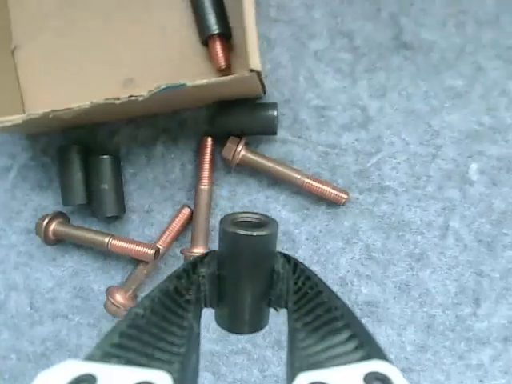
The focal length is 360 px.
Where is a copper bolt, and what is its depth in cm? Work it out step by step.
Pixel: (284, 170)
Opposite edges: (225, 145), (339, 204)
Apparent span = √((339 - 225)² + (204 - 145)²) = 128 px
True span ≈ 7.2 cm
Distance from the camera = focal length × true span / apparent span = 360 × 7.2 / 128 = 20.2 cm
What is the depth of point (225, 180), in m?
0.213
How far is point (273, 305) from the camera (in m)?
0.113
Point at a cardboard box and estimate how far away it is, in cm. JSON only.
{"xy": [135, 99], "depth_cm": 16.6}
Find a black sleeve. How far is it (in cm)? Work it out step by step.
Pixel: (246, 239)
Opposite edges: (243, 334), (249, 212)
Apparent span = √((249 - 243)² + (334 - 212)²) = 122 px
True span ≈ 3.7 cm
Distance from the camera = focal length × true span / apparent span = 360 × 3.7 / 122 = 10.9 cm
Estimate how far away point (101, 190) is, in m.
0.206
